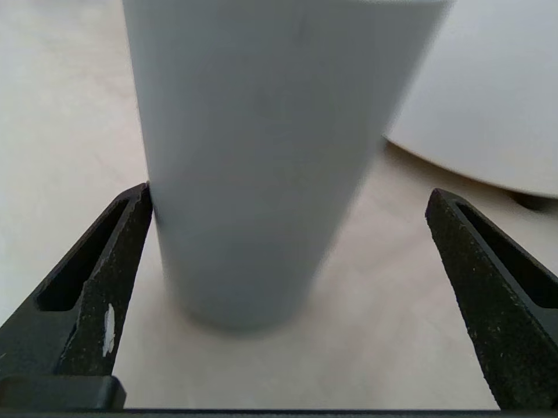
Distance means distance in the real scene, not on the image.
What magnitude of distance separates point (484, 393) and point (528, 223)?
139 millimetres

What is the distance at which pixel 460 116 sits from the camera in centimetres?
22.8

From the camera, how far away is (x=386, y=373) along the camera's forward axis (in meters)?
0.145

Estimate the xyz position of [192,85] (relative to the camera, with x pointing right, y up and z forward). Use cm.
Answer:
(-2.0, 2.8, 8.5)

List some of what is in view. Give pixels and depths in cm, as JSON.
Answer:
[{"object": "cup", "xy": [254, 162], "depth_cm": 9.5}]

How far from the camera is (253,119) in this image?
0.087m

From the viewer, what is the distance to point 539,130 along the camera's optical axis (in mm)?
221

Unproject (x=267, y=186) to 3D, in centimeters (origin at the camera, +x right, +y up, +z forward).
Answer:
(-0.3, 0.6, 10.1)

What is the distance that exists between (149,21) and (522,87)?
206 millimetres

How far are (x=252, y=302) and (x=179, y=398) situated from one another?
1.59 inches

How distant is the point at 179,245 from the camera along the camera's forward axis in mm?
126

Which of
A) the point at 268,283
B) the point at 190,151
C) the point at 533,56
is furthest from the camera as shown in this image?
the point at 533,56

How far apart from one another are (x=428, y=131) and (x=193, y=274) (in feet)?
0.585

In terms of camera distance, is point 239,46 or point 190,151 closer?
point 239,46

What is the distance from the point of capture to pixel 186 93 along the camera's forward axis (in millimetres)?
87

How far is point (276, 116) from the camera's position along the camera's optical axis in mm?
86

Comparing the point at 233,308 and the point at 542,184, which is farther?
the point at 542,184

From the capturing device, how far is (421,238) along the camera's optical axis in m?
0.213
